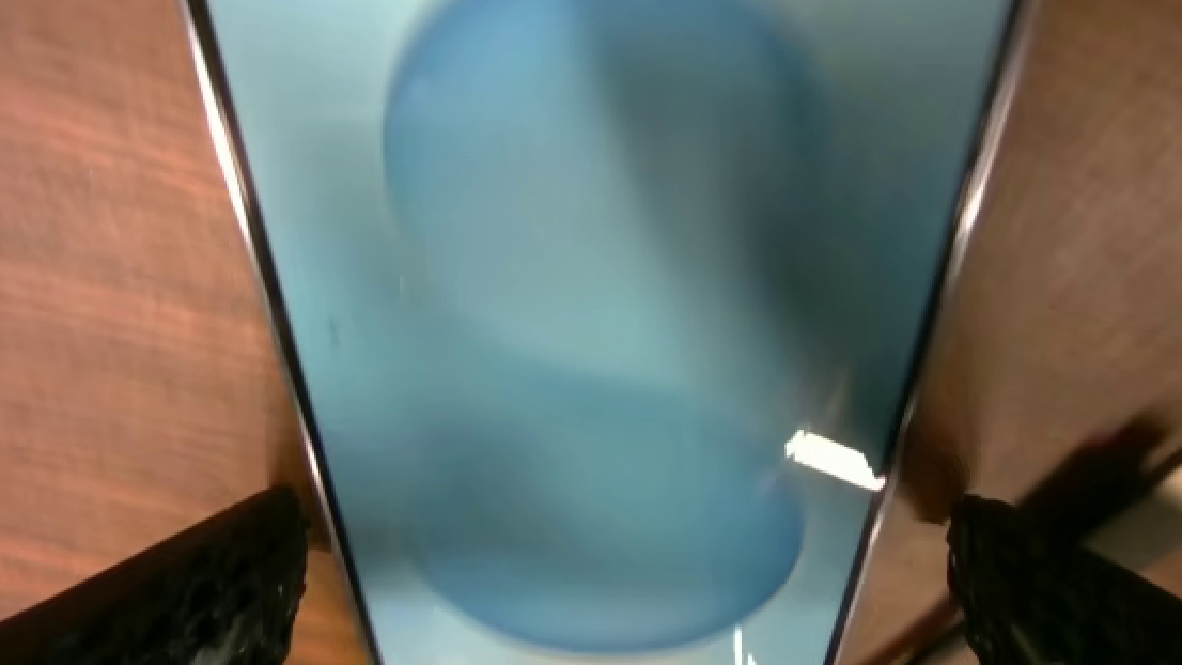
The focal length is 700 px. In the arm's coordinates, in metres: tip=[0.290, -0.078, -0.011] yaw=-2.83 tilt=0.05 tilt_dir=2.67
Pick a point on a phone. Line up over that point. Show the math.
Phone: at (603, 122)
Spot straight below the gripper: (633, 531)
Offset right in the image ~ -0.003 m
Offset up in the image ~ 0.056 m
Image right, in the arm's axes = (cos(yaw), sin(yaw)) = (cos(-2.83), sin(-2.83)) = (-0.952, -0.307)
Image up, in the arm's axes = (-sin(yaw), cos(yaw)) = (0.307, -0.952)
Move = offset right * image right + offset up * image up = -0.003 * (-0.952, -0.307) + 0.056 * (0.307, -0.952) = (0.020, -0.052) m
Goal = tip + move = (0.290, -0.078) + (0.020, -0.052) = (0.310, -0.130) m
Length of the move = sqrt(0.020**2 + (-0.052)**2) = 0.056 m
Lined up already (within 0.02 m)? 0.056 >= 0.02, so no
